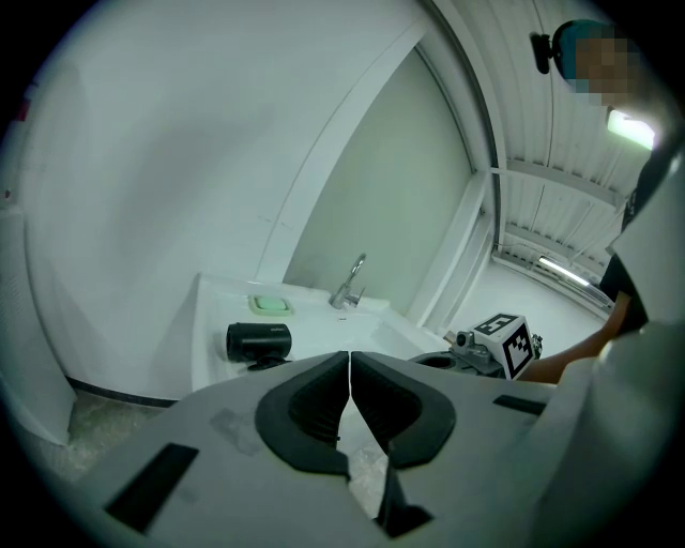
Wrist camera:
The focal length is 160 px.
I need to know which is nearer the camera, the surface at x=222, y=322 or the surface at x=249, y=242. Tell me briefly. The nearer one is the surface at x=222, y=322.
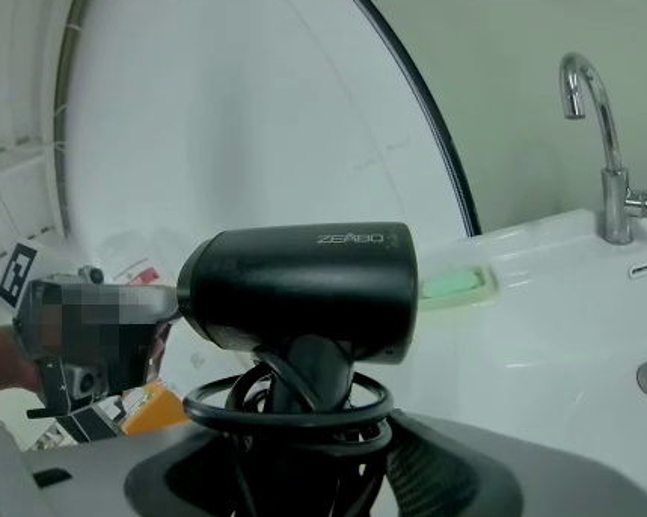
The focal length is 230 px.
I need to know which is nearer the camera, the green soap dish at x=456, y=284 or the black hair dryer at x=300, y=288. Tell me briefly. The nearer one is the black hair dryer.
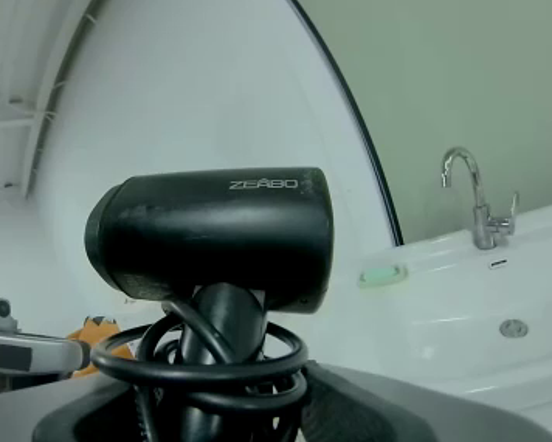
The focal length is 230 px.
I need to know which is nearer the camera, the surface at x=51, y=296 or the black hair dryer at x=208, y=238. Tell me briefly. The nearer one is the black hair dryer at x=208, y=238.
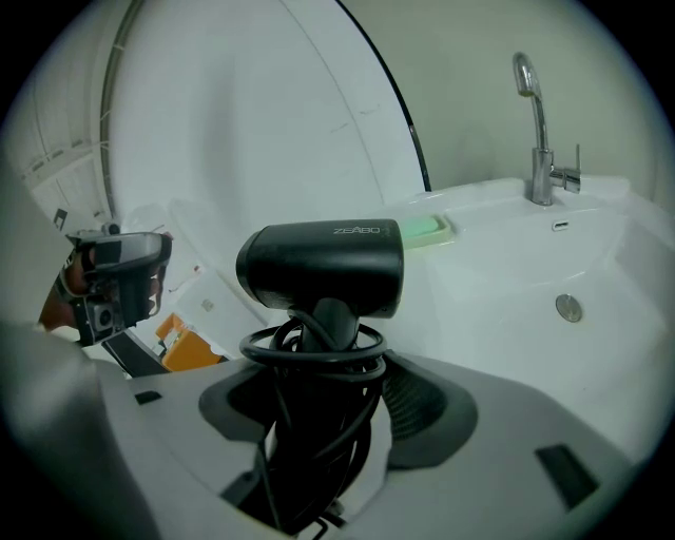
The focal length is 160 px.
I need to know which is nearer the camera, the dish at x=426, y=228 or the black hair dryer at x=320, y=266. Tell me briefly. The nearer one is the black hair dryer.
